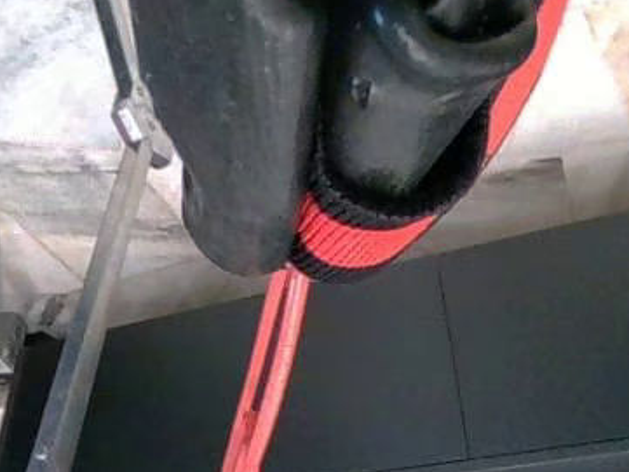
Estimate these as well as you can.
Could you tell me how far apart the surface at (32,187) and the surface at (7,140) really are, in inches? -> 4.3
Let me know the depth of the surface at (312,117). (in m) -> 0.074
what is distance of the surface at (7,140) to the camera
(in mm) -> 1101
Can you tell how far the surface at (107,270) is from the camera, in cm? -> 59.8
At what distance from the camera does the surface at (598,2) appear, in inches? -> 38.0
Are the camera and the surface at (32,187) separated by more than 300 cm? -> no
